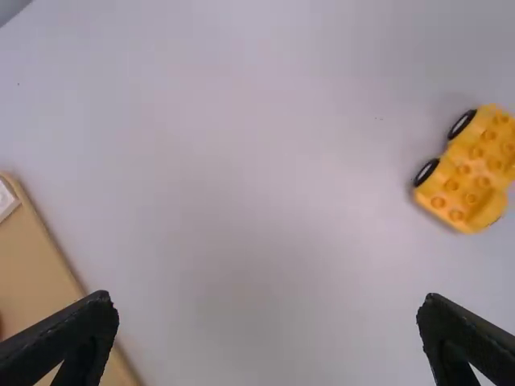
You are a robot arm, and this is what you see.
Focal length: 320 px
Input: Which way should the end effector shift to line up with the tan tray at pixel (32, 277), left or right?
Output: left
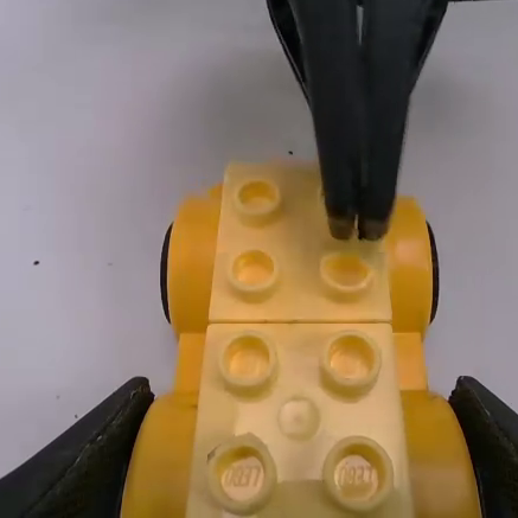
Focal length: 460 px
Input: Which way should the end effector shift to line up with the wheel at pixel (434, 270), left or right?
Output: right
